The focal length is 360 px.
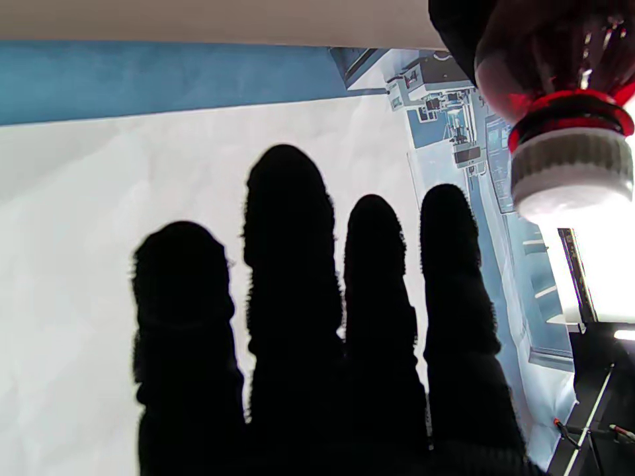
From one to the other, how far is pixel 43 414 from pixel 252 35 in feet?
1.76

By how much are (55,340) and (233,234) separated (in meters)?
0.25

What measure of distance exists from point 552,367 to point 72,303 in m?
1.31

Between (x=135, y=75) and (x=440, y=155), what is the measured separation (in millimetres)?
664

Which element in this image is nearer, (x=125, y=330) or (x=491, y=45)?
(x=491, y=45)

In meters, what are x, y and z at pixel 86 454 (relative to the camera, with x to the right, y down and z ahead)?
(-0.271, 0.256, 0.459)

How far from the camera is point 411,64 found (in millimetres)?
834

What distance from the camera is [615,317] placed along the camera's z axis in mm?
2810

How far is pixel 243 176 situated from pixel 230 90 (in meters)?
0.14

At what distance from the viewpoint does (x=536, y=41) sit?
0.10m

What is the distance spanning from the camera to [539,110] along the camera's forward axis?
0.10m

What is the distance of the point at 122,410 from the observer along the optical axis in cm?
48.1

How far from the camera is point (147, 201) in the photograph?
1.702ft

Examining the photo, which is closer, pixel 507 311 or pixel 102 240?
pixel 102 240

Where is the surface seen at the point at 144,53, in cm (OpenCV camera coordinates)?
(-23.4, -25.3, 51.9)

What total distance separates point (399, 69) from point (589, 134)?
32.23 inches

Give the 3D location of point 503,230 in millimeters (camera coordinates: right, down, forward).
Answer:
(562, -23, 1035)

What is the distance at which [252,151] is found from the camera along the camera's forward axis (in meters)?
0.61

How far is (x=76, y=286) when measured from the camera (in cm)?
46.8

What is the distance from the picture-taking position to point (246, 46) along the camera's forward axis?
0.59 m

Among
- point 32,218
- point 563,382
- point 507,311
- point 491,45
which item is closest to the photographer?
point 491,45

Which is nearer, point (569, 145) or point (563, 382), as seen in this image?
point (569, 145)

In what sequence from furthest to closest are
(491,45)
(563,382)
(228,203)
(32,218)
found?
(563,382)
(228,203)
(32,218)
(491,45)
